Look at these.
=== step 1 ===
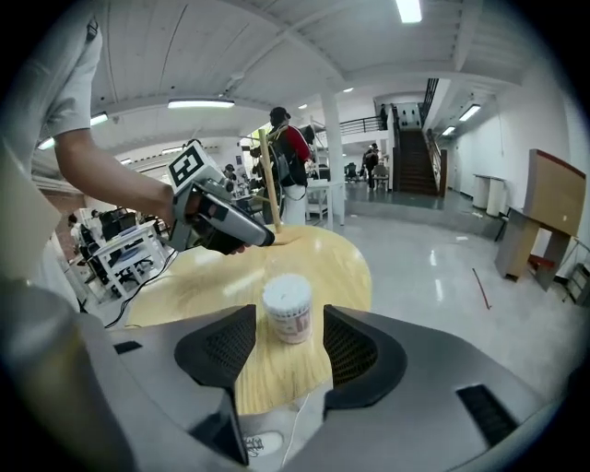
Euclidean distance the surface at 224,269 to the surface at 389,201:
3.235m
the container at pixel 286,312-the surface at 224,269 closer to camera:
The container at pixel 286,312
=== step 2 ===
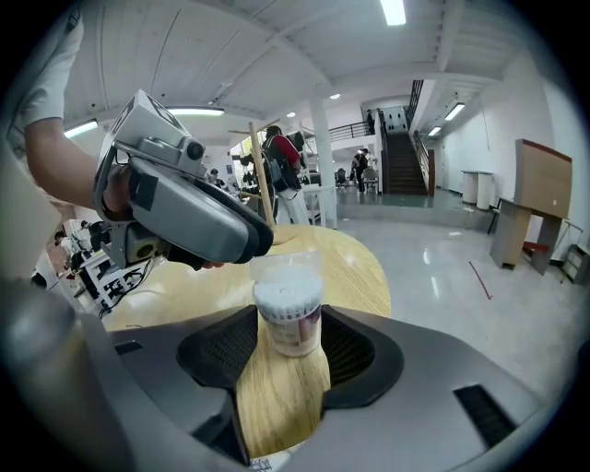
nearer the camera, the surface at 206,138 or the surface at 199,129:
The surface at 199,129
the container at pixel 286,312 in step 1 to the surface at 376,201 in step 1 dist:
3.161m
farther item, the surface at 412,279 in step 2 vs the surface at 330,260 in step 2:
The surface at 412,279 in step 2
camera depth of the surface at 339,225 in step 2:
2.652m
